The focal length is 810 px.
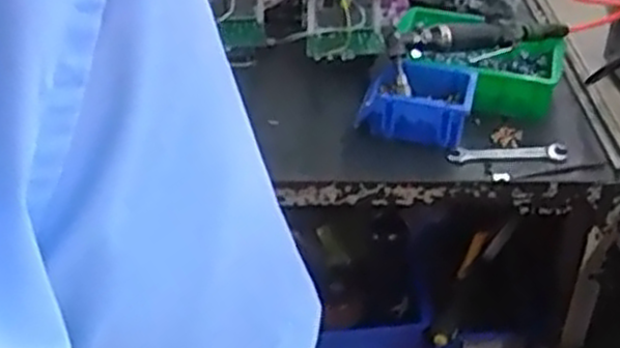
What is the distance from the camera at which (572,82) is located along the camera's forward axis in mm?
1210

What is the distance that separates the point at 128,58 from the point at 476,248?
1153 millimetres

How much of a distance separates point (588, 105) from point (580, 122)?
64mm

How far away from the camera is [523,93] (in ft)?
3.562

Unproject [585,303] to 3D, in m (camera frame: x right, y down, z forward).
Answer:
(0.383, 0.182, 1.104)

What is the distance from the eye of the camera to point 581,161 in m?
1.027

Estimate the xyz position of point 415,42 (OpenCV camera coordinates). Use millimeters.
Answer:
(146, -181, 1099)

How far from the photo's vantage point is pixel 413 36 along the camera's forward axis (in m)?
1.104

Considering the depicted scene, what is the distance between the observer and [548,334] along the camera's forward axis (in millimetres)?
1229

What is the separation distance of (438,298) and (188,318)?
1.110 metres

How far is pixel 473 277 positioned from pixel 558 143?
0.348 meters

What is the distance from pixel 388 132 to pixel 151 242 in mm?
837

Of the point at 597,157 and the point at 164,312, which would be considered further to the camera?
the point at 597,157

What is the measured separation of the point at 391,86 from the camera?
1.095m

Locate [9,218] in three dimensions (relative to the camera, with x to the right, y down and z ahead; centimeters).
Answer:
(-6.5, 0.9, 18.8)

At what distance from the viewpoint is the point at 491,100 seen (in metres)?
1.110

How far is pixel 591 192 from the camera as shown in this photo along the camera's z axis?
3.264 feet

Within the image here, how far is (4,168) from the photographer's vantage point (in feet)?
0.608
